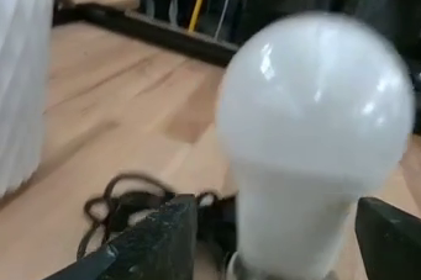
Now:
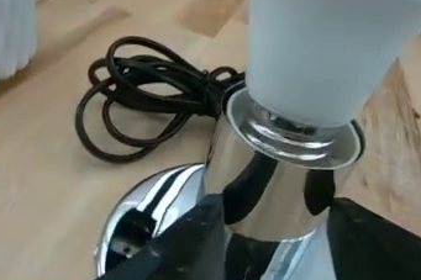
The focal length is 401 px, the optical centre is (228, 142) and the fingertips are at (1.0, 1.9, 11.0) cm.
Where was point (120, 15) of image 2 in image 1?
[110, 126]
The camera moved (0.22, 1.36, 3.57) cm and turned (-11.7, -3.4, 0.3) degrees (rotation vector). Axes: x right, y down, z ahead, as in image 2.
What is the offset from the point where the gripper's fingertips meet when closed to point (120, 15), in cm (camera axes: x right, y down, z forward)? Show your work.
Same point in image 1: (110, 126)
Lens distortion: small
Corrected for the turn = (110, 126) rotated by (11.7, 3.4, -0.3) degrees = (132, 44)
Parallax in y = 44 - 15 = 29 px
Pixels from centre = 44 - 142 = -98 px
Depth = (focal length * move down - pixels from centre * move ahead) / parallax = (401 * 1.36 - (-98) * 3.57) / 29 = (545.36 - (-349.86)) / 29 = 895.22 / 29 = 30.9 cm
Right of the camera = (x - centre x) * depth / focal length = (120 - 228) * 30.9 / 401 = -8.3 cm
Down from the camera = (y - centre y) * depth / focal length = (15 - 142) * 30.9 / 401 = -9.8 cm
From the fingertips = (right, down, depth) - fingertips = (-8.3, -9.8, 30.9) - (1.0, 1.9, 11.0) = (-9.3, -11.7, 19.9) cm
Between the fingers? no
